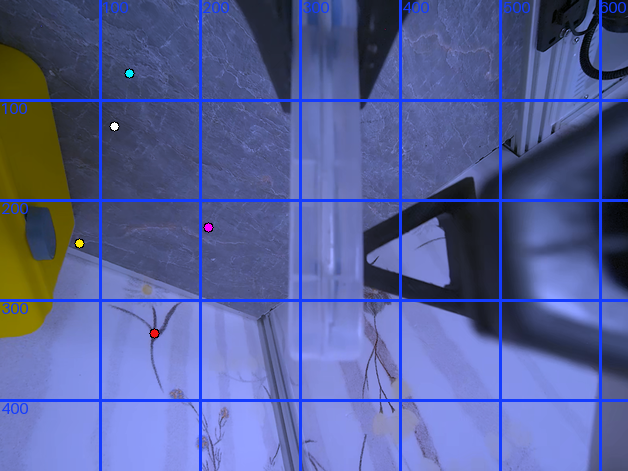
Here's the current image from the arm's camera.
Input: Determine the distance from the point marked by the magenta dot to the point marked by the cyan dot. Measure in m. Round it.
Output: roughly 0.22 m
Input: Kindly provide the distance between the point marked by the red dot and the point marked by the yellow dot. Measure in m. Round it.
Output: roughly 0.18 m
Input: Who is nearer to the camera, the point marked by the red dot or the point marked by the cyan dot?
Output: the point marked by the cyan dot
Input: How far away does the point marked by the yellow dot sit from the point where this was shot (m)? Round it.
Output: roughly 0.41 m
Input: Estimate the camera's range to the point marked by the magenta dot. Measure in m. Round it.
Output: roughly 0.46 m
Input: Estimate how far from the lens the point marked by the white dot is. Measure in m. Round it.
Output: roughly 0.33 m
